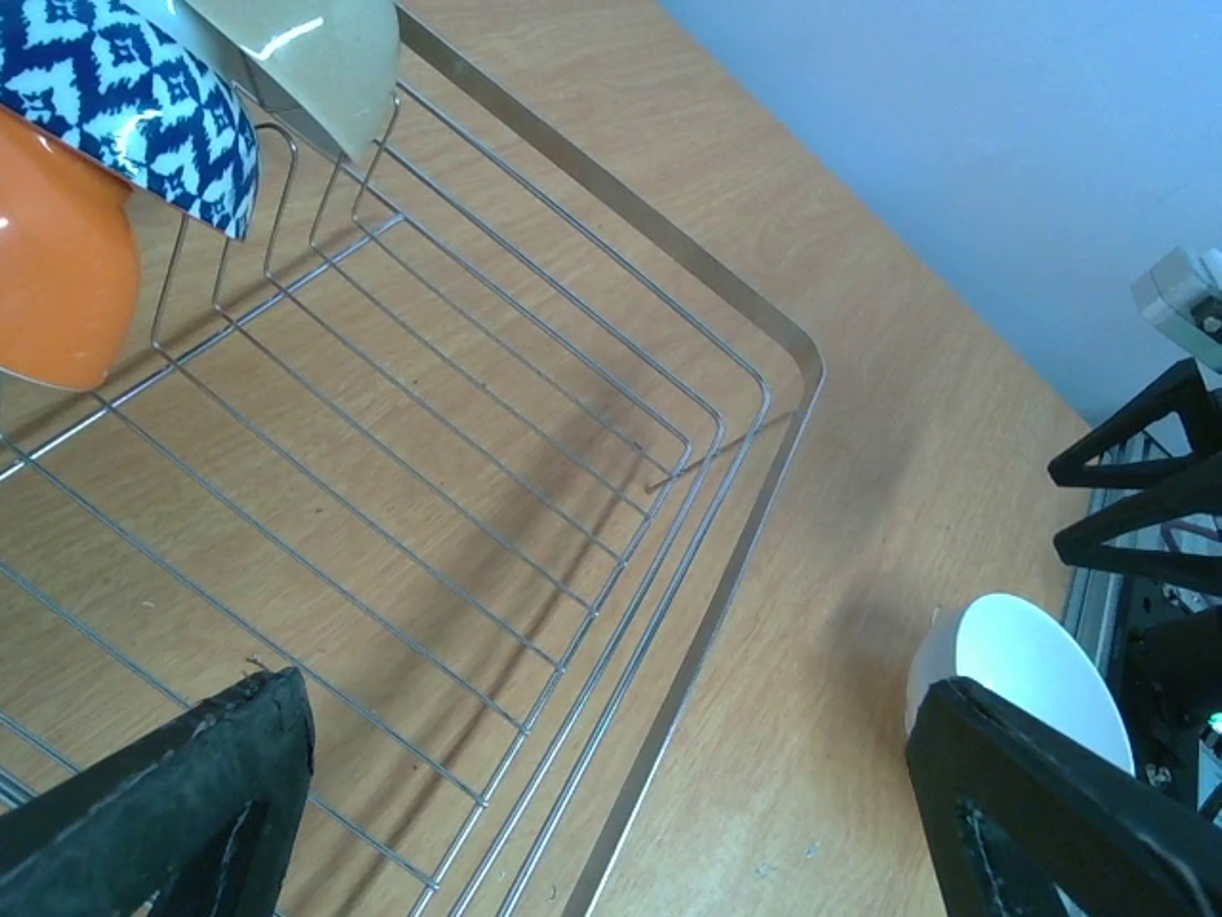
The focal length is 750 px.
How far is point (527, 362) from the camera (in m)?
0.40
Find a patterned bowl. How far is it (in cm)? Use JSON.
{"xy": [90, 71], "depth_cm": 19.7}
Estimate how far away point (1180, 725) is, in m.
0.49
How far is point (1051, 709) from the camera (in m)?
0.39
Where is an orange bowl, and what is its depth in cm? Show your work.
Location: (69, 253)
Edge pixels: (69, 148), (69, 388)
Apparent span = 388 - 148 = 240 px
Physical span ≈ 6.7 cm
Distance from the camera = focal length × physical span / apparent span = 750 × 6.7 / 240 = 20.9 cm
